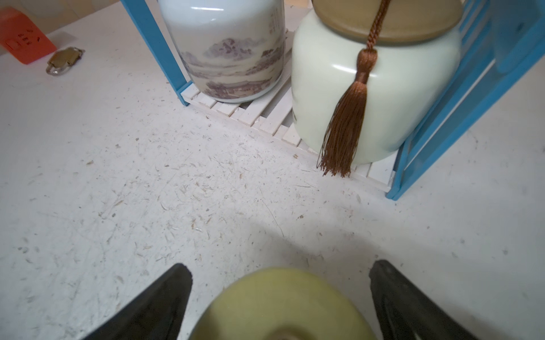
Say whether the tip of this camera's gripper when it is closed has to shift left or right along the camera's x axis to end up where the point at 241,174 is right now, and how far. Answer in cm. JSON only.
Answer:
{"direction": "left", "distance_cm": 4.0}

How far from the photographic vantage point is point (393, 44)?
11.7 cm

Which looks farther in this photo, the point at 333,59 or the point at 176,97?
the point at 176,97

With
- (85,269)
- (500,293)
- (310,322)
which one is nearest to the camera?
(310,322)

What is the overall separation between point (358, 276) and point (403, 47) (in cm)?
15.9

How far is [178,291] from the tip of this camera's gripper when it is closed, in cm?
4.8

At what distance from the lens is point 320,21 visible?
13.2 cm

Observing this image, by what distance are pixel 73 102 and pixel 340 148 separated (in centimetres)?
39.4

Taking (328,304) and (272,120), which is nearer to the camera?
(328,304)

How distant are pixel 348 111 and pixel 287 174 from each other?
0.097m

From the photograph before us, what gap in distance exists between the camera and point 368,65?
0.380 feet

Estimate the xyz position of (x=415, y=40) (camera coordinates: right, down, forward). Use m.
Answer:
(0.082, -0.070, 0.113)

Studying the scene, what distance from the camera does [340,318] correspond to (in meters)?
0.070

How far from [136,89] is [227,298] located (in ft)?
1.126

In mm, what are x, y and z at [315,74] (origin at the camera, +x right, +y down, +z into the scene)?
(28, -63, 140)

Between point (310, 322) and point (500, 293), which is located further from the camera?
point (500, 293)

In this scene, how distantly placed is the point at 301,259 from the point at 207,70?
0.195 metres

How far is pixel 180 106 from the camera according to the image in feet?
0.906

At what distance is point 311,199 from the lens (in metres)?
0.194

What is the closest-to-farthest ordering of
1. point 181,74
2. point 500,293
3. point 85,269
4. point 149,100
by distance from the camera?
point 500,293
point 85,269
point 181,74
point 149,100

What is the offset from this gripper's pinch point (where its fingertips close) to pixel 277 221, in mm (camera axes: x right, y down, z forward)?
(0, -1, 89)

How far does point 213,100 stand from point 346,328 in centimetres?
25.1

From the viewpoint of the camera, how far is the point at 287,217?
186 mm

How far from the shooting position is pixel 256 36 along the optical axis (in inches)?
7.13

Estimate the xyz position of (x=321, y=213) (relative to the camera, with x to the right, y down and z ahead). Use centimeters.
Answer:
(4.3, 4.3, 18.6)

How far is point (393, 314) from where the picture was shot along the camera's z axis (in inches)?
3.22

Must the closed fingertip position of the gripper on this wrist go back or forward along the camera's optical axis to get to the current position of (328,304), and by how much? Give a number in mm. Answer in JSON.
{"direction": "back", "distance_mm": 22}
